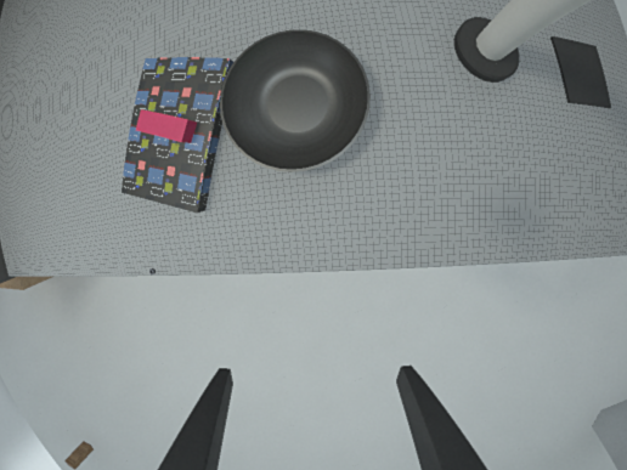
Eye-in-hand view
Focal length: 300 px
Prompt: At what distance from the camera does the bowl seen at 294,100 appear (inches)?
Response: 13.7 in.

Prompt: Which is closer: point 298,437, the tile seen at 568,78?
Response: The tile seen at 568,78.

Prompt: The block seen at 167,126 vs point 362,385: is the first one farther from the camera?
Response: No.

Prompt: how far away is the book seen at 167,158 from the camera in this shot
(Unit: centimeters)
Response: 36.6 cm.

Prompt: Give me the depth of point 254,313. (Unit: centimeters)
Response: 112.1 cm.

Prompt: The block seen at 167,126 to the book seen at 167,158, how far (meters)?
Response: 0.050 m.

